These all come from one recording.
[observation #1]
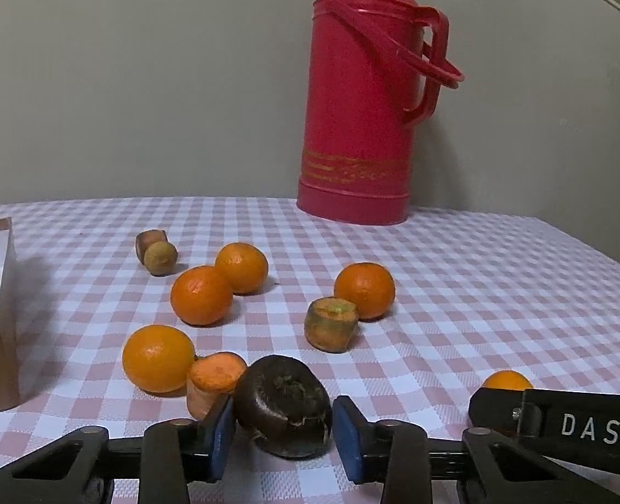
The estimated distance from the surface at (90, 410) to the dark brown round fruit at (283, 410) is 9.8 cm.
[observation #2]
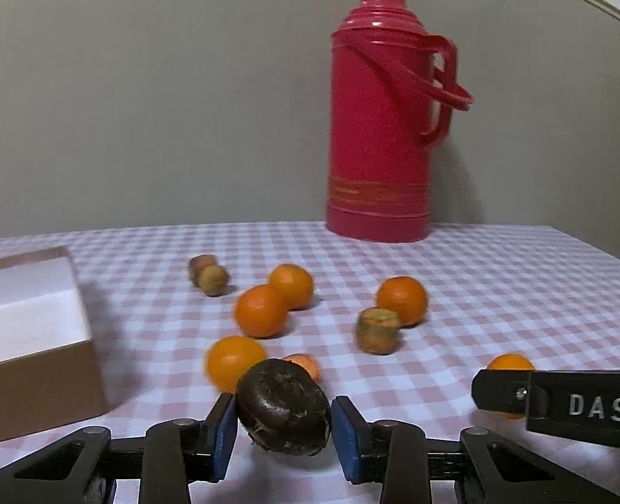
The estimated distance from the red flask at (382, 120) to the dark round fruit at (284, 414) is 43.4 cm.
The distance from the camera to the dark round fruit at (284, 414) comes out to 13.3 cm.
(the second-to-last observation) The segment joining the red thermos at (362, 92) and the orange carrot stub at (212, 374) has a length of 38.7 cm.
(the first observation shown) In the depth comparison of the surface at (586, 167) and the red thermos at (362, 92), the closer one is the red thermos at (362, 92).
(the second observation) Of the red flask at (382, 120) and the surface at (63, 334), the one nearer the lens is the surface at (63, 334).
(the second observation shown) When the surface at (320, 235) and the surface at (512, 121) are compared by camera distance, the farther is the surface at (512, 121).
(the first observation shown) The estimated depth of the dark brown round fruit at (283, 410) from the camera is 13.4 cm.
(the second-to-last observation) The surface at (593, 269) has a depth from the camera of 44.9 cm.
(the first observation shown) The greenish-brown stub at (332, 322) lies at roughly 22.4 cm from the camera.
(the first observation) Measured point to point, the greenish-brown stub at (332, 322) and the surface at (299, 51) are 47.3 cm apart.
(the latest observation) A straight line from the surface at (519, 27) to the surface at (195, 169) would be 65.1 cm long.
